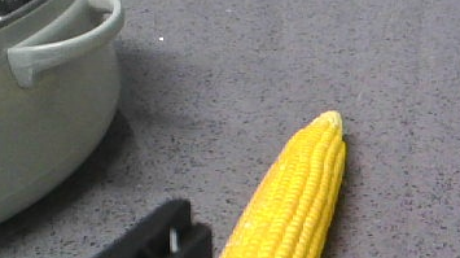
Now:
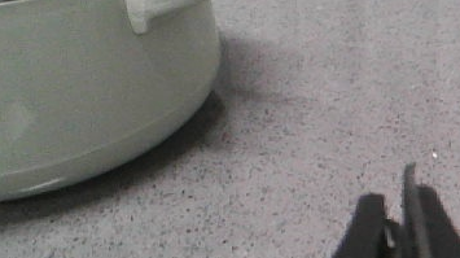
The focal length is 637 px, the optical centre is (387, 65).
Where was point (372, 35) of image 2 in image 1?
[284, 43]
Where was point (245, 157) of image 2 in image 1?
[150, 194]
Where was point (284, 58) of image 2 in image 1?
[192, 73]
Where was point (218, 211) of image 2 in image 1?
out of view
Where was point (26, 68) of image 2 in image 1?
out of view
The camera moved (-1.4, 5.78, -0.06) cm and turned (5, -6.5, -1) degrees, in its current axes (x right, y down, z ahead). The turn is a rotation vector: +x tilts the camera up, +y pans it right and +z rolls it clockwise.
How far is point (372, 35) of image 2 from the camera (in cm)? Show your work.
Match in image 1: (284, 43)
Lens distortion: small
With the camera's turn undone = (284, 43) rotated by (-5, 6.5, 1) degrees = (357, 97)
Shift in y = 97 − 35 = 62 px
Pixels from centre = 97 − 65 = 32 px
Depth = (focal length × move down − pixels from centre × move ahead) ÷ shift = (637 × 5.78 − 32 × (-0.06)) ÷ 62 = (3681.86 − (-1.92)) ÷ 62 = 3683.78 ÷ 62 = 59.4 cm
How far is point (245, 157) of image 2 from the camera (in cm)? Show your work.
Match in image 1: (150, 194)
Lens distortion: small
With the camera's turn undone = (150, 194) rotated by (-5, 6.5, 1) degrees = (223, 244)
Shift in y = 244 − 157 = 87 px
Pixels from centre = 244 − 65 = 179 px
Depth = (focal length × move down − pixels from centre × move ahead) ÷ shift = (637 × 5.78 − 179 × (-0.06)) ÷ 87 = (3681.86 − (-10.74)) ÷ 87 = 3692.6 ÷ 87 = 42.4 cm
